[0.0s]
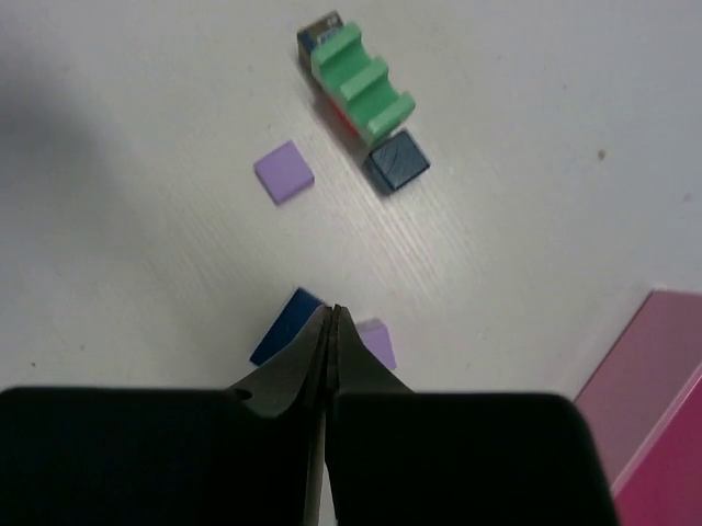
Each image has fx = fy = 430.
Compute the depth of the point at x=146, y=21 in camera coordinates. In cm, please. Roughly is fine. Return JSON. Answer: {"estimate_cm": 29}
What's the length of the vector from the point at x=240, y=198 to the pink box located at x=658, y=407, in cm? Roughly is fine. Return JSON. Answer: {"estimate_cm": 29}
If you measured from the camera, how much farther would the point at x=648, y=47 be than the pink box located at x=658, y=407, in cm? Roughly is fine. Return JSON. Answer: {"estimate_cm": 6}
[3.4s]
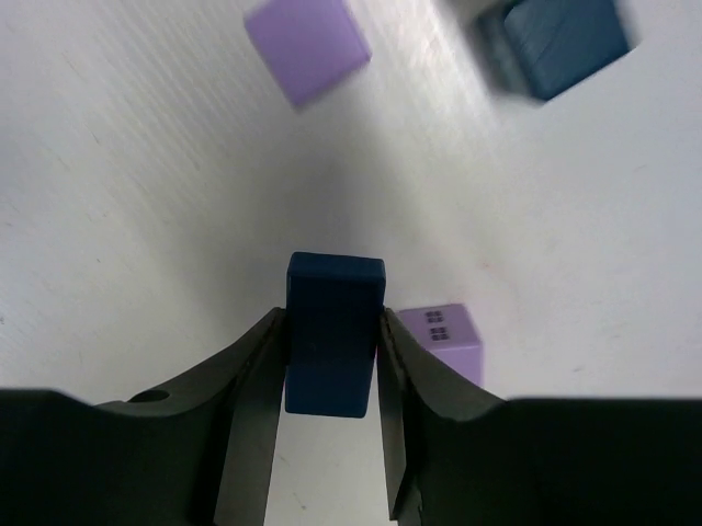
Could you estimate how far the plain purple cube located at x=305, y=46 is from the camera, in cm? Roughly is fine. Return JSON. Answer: {"estimate_cm": 13}
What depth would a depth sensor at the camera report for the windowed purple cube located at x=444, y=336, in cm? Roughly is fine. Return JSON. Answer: {"estimate_cm": 17}
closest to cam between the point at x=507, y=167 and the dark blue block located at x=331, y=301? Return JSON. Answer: {"estimate": "dark blue block located at x=331, y=301"}
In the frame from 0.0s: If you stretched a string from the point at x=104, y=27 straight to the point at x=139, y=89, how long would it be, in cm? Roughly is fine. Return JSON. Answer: {"estimate_cm": 5}
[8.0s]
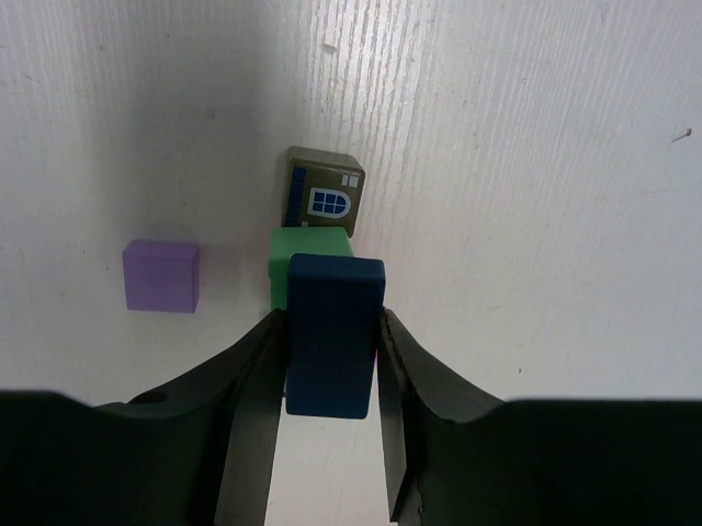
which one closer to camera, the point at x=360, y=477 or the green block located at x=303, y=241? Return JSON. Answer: {"estimate": "green block located at x=303, y=241"}
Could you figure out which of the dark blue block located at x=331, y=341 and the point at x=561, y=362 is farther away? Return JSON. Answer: {"estimate": "point at x=561, y=362"}
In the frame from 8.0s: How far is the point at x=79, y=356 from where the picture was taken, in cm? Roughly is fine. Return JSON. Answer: {"estimate_cm": 22}
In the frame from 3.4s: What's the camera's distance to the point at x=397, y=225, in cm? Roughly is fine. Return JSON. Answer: {"estimate_cm": 17}
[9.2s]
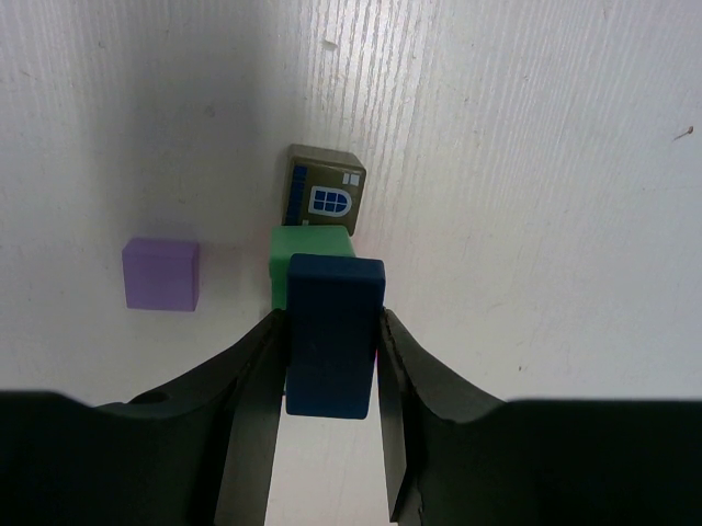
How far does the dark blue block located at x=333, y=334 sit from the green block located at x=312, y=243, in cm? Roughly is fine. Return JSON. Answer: {"estimate_cm": 3}
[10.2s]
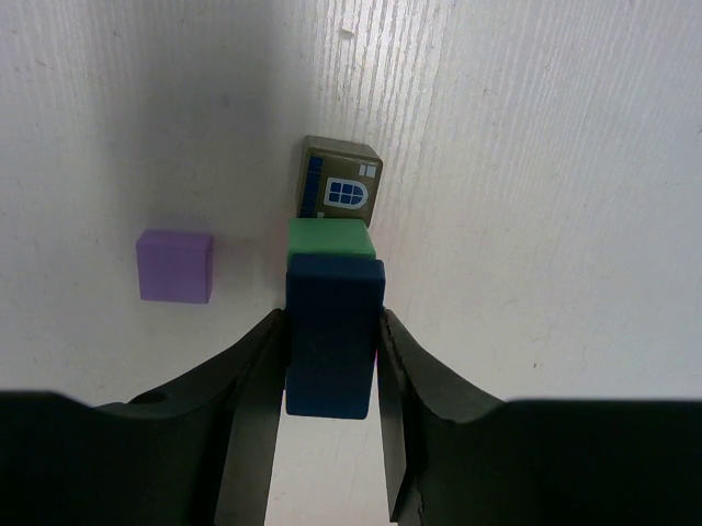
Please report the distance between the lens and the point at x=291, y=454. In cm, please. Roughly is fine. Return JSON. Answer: {"estimate_cm": 27}
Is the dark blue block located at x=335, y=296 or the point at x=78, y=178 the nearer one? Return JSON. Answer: {"estimate": "dark blue block located at x=335, y=296"}
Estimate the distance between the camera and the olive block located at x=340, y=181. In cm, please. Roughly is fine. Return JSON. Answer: {"estimate_cm": 16}
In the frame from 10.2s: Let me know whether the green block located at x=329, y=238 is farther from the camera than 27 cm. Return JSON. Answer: {"estimate": false}
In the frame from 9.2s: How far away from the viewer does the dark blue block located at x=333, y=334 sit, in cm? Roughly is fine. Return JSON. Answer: {"estimate_cm": 14}
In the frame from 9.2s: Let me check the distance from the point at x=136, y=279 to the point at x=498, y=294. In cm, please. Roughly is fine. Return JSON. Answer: {"estimate_cm": 18}
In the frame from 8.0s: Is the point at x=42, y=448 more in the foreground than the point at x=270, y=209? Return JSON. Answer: {"estimate": true}
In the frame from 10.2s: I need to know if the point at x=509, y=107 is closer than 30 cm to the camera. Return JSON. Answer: {"estimate": true}
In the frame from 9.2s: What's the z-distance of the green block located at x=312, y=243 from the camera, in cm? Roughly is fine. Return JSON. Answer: {"estimate_cm": 16}
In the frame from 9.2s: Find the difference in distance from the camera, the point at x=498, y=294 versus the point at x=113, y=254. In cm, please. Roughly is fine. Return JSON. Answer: {"estimate_cm": 4}
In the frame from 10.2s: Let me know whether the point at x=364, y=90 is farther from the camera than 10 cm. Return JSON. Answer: {"estimate": true}
